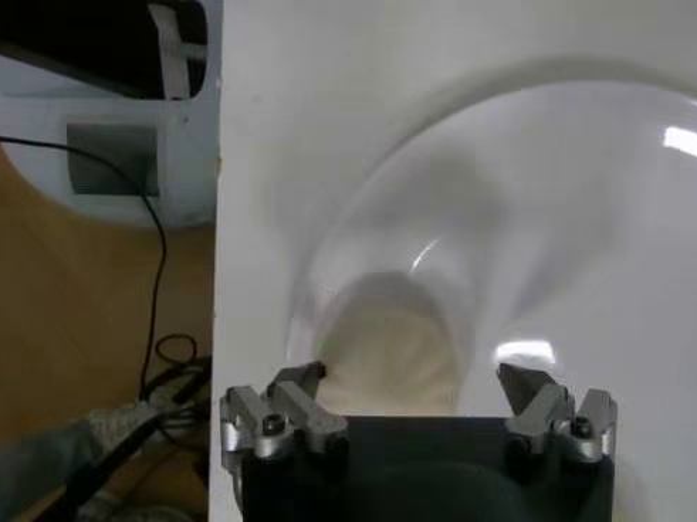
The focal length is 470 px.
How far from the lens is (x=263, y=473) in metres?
0.14

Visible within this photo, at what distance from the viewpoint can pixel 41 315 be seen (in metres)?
1.11

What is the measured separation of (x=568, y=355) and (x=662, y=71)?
0.547 feet

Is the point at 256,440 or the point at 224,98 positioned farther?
the point at 224,98

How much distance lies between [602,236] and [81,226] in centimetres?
111.3

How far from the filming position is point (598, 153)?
0.785 ft

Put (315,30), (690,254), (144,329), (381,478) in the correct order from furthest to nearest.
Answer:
(144,329)
(315,30)
(690,254)
(381,478)

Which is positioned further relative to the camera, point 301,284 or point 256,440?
point 301,284

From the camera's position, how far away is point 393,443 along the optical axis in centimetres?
15.2

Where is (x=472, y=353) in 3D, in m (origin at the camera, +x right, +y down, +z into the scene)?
(0.072, 0.054, 0.263)

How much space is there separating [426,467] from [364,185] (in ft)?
0.50

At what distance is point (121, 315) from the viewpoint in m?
1.08

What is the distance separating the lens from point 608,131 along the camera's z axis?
0.768 feet

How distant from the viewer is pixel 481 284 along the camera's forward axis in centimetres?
26.0

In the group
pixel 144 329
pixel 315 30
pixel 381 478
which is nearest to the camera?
pixel 381 478

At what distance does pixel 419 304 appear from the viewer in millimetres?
265

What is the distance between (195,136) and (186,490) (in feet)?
2.35

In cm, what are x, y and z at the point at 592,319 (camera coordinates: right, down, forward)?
(13.8, 3.3, 25.0)

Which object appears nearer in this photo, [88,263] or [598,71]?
[598,71]

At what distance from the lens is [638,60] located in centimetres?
24.4

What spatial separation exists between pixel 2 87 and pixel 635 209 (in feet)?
3.35

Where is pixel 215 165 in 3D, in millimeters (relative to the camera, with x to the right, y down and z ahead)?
(-226, -164, 818)

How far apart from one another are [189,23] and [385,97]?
2.229 ft
